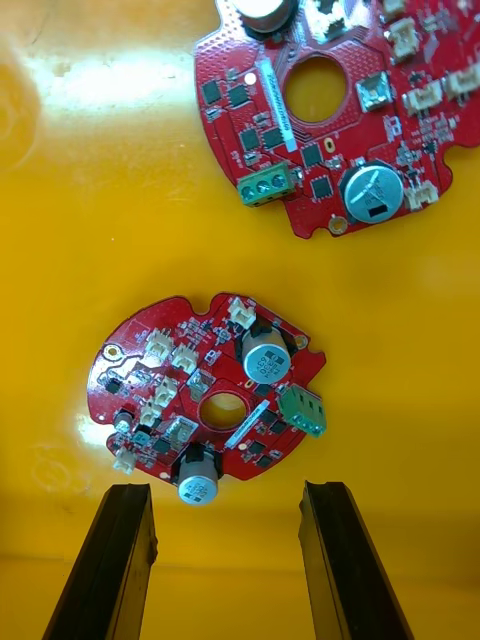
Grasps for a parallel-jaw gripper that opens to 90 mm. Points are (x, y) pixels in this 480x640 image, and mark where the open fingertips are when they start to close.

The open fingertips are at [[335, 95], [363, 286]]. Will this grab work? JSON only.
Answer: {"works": true}

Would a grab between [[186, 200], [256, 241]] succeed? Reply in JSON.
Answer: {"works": false, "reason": "misses"}

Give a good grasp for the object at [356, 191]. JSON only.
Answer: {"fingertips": [[327, 238], [418, 139]]}

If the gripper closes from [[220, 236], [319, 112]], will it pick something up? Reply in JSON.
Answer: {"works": true}

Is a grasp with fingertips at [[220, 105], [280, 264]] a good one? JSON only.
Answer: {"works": true}

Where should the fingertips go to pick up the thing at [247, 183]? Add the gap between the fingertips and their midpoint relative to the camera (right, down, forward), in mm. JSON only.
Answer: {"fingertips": [[252, 133], [283, 228]], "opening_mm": 32, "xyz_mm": [12, -42, 129]}

